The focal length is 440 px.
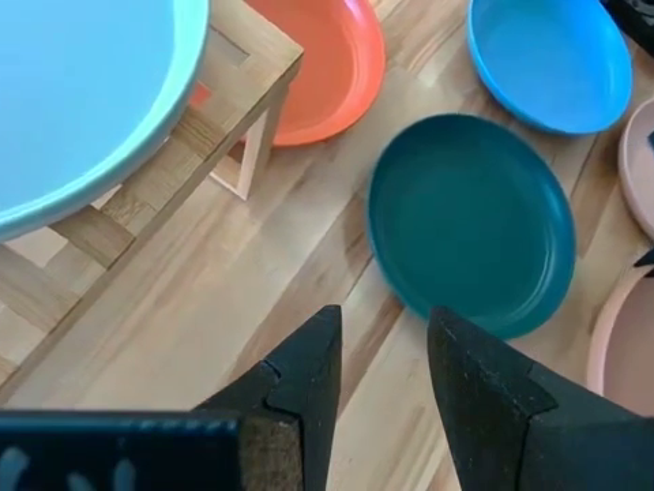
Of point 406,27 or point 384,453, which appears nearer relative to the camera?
point 384,453

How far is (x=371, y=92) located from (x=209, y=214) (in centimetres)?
16.9

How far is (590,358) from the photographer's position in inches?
15.29

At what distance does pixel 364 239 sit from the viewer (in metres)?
0.369

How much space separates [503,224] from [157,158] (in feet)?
1.036

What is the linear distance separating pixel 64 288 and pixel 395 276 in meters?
0.238

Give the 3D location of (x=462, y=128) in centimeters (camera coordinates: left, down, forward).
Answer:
(-12.2, -10.5, 39.2)

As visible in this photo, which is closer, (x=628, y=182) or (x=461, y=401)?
(x=461, y=401)

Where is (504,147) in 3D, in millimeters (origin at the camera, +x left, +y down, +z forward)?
(-166, -91, 403)

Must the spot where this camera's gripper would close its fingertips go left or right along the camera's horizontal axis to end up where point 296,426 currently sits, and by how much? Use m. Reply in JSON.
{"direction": "left", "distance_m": 0.019}

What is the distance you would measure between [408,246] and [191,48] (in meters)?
0.245

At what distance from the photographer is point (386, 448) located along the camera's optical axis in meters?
0.331

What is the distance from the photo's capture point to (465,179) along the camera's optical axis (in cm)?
39.5

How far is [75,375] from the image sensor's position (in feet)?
0.969

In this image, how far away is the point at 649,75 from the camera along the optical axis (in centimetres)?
51.6

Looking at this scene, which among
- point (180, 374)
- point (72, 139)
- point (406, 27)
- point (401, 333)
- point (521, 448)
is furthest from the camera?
point (406, 27)

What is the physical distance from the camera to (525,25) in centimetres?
47.1

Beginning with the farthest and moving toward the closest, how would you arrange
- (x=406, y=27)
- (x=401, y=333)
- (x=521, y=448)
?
(x=406, y=27), (x=401, y=333), (x=521, y=448)

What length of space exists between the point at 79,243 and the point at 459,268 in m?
0.294

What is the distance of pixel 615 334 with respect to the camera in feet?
1.337

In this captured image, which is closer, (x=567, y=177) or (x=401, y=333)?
(x=401, y=333)

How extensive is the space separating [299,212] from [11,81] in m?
0.223

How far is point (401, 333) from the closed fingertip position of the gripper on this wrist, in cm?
25.6

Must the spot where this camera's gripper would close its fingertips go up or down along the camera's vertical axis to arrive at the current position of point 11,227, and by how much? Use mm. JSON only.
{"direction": "up", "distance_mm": 25}

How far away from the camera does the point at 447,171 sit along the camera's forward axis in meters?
0.392

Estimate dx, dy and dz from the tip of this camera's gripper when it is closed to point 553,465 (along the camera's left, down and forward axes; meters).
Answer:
(-0.012, 0.008, -0.056)

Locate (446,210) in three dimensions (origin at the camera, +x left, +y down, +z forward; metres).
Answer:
(-0.105, -0.030, 0.383)
